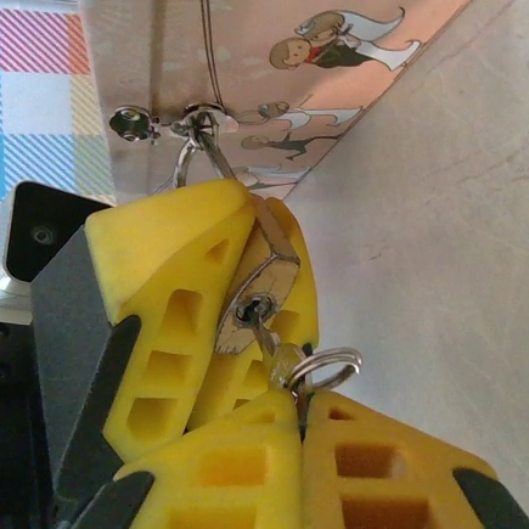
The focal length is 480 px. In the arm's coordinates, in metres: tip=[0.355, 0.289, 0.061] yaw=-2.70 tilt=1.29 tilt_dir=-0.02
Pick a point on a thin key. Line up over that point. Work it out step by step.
Thin key: pixel (275, 349)
Going straight down, the gripper lands at: (503, 391)
Gap right in the image ≈ -0.017 m
Gap up in the image ≈ 0.010 m
Image right, in the arm's axes = (cos(yaw), sin(yaw)) = (cos(-2.70), sin(-2.70)) = (-0.904, -0.427)
Image up, in the arm's axes = (-sin(yaw), cos(yaw)) = (0.427, -0.904)
Move = gap right * image right + gap up * image up = -0.017 * (-0.904, -0.427) + 0.010 * (0.427, -0.904) = (0.020, -0.002) m
New position = tip + move = (0.355, 0.289) + (0.020, -0.002) = (0.375, 0.287) m
Length of the move = sqrt(0.020^2 + (-0.002)^2) = 0.02010 m
Already lined up (within 0.02 m)? 0.02010 >= 0.02, so no
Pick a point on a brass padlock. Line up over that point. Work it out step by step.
Brass padlock: pixel (264, 288)
Going straight down, the gripper lands at: (503, 391)
Gap right in the image ≈ -0.015 m
Gap up in the image ≈ 0.024 m
Image right, in the arm's axes = (cos(yaw), sin(yaw)) = (cos(-2.70), sin(-2.70)) = (-0.904, -0.427)
Image up, in the arm's axes = (-sin(yaw), cos(yaw)) = (0.427, -0.904)
Move = gap right * image right + gap up * image up = -0.015 * (-0.904, -0.427) + 0.024 * (0.427, -0.904) = (0.024, -0.015) m
New position = tip + move = (0.355, 0.289) + (0.024, -0.015) = (0.379, 0.274) m
Length of the move = sqrt(0.024^2 + (-0.015)^2) = 0.028 m
Already lined up (within 0.02 m)? 0.028 >= 0.02, so no
